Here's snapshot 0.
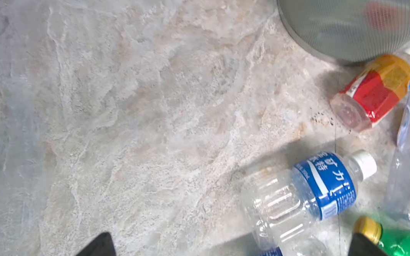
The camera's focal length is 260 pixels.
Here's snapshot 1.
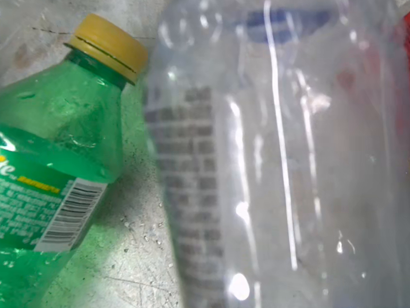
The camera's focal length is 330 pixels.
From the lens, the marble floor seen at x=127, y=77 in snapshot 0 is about 384 millimetres away.
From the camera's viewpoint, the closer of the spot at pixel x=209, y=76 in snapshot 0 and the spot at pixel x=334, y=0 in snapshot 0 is the spot at pixel x=334, y=0 in snapshot 0.
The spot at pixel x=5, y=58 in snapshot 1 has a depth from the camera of 220 millimetres.
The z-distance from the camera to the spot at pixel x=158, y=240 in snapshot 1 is 201 millimetres.
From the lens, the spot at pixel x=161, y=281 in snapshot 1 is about 200 millimetres away.
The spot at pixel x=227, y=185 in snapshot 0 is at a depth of 343 millimetres.
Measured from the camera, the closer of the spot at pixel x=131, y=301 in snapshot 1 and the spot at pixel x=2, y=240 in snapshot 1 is the spot at pixel x=2, y=240 in snapshot 1.
